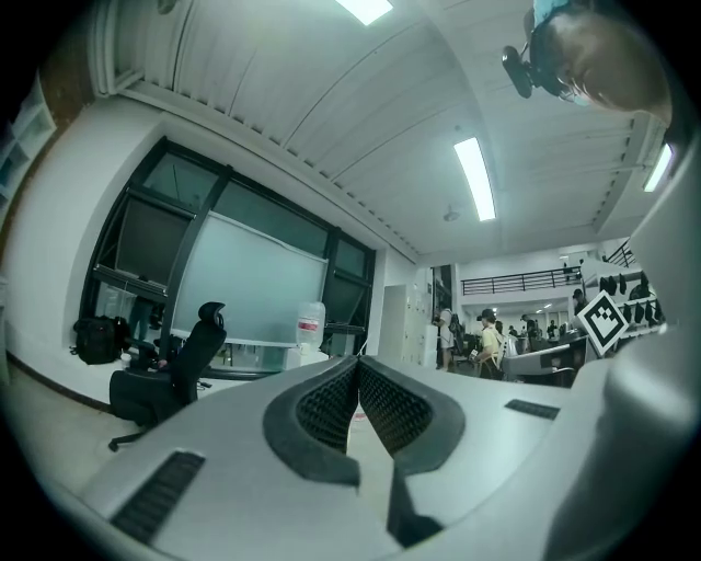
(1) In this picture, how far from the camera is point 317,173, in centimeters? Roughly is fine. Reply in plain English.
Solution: The depth is 183 centimetres.
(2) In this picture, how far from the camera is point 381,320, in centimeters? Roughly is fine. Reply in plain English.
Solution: The depth is 255 centimetres.
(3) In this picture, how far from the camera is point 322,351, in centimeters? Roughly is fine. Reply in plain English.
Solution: The depth is 257 centimetres.
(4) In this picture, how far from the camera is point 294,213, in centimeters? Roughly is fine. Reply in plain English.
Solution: The depth is 212 centimetres.
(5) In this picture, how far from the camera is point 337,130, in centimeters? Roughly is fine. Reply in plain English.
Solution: The depth is 130 centimetres.
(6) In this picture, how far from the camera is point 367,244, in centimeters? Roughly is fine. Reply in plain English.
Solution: The depth is 295 centimetres.
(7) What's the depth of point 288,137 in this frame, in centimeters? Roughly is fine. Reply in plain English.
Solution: That's 138 centimetres.
